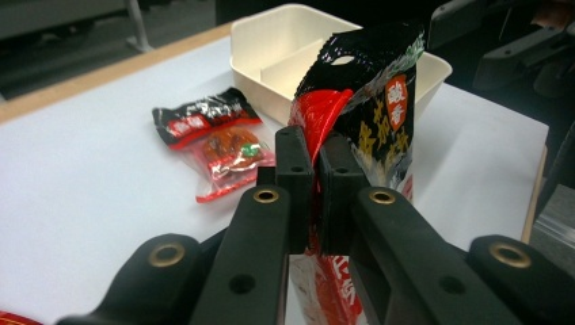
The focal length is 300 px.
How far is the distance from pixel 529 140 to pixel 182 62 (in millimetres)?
514

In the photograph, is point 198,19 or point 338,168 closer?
point 338,168

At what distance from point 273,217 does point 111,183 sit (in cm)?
27.9

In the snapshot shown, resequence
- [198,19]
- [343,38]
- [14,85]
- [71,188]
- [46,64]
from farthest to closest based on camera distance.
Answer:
1. [198,19]
2. [46,64]
3. [14,85]
4. [71,188]
5. [343,38]

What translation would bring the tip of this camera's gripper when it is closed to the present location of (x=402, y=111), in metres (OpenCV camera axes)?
(0.051, -0.020, 0.036)

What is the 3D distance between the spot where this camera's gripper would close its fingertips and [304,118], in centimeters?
1.4

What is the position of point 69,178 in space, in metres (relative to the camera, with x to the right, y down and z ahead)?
(-0.216, 0.015, 0.289)

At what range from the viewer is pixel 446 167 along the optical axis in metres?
0.347

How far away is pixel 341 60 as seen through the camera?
4.95 inches

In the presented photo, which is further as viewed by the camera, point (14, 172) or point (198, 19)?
point (198, 19)

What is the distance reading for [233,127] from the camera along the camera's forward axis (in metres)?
0.332

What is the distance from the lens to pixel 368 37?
131 millimetres

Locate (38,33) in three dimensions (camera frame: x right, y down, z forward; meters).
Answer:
(-1.454, -0.759, 1.709)

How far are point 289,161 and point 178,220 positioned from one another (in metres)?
0.213

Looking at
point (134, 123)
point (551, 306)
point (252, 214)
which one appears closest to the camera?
point (551, 306)

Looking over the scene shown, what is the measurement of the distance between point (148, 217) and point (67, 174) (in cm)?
10.5

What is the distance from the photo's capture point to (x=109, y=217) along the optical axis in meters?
0.264

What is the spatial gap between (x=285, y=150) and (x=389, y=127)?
69mm

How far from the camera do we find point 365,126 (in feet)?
0.421

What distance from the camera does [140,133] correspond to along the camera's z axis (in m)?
0.341

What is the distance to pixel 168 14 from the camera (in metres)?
2.176

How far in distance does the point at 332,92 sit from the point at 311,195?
47mm

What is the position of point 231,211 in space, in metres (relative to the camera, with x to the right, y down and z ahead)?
(-0.053, 0.047, 0.280)

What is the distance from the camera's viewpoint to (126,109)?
1.211 ft

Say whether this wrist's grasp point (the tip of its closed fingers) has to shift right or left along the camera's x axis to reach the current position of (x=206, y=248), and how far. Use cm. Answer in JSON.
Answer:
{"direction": "left", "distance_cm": 2.3}

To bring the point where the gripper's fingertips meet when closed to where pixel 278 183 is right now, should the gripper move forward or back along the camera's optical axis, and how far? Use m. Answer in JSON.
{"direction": "back", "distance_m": 0.025}

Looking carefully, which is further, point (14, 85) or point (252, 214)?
point (14, 85)
